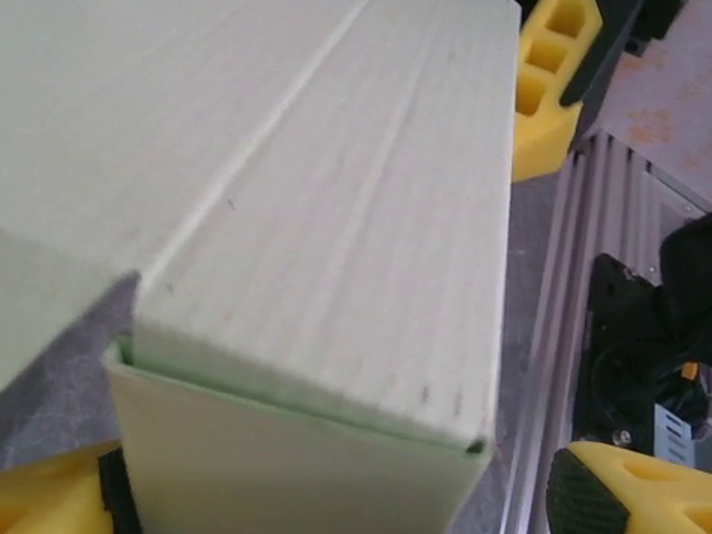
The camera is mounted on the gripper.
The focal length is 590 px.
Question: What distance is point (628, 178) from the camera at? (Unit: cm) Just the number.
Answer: 68.1

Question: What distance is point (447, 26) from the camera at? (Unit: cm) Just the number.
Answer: 12.8

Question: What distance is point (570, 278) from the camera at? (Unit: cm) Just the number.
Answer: 54.6

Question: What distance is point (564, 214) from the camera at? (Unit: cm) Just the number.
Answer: 59.8

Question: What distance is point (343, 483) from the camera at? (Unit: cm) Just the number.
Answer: 6.6

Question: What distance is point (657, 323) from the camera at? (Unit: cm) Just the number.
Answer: 45.2

